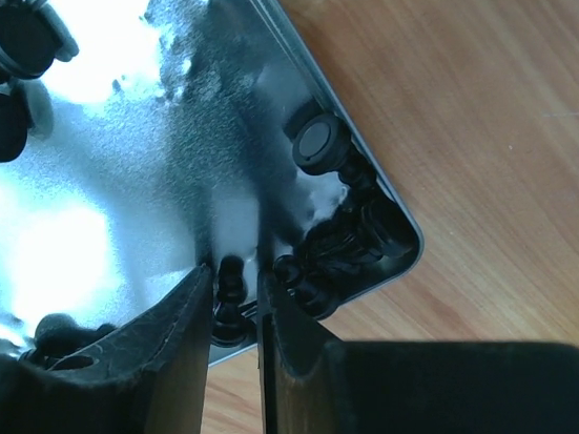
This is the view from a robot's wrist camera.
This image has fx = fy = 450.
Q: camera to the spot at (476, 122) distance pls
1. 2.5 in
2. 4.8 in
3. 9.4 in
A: 2.
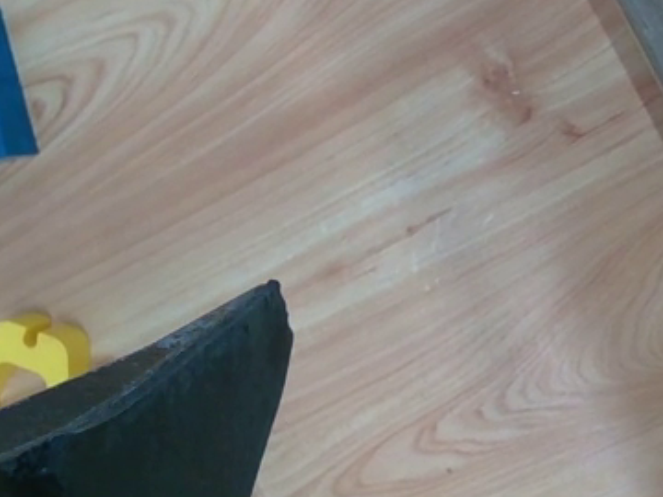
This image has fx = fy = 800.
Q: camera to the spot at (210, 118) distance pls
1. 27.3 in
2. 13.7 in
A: 2.
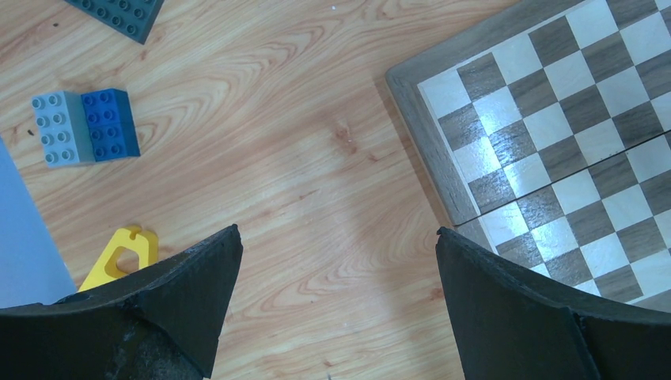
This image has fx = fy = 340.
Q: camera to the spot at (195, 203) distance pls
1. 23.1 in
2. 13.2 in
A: 2.
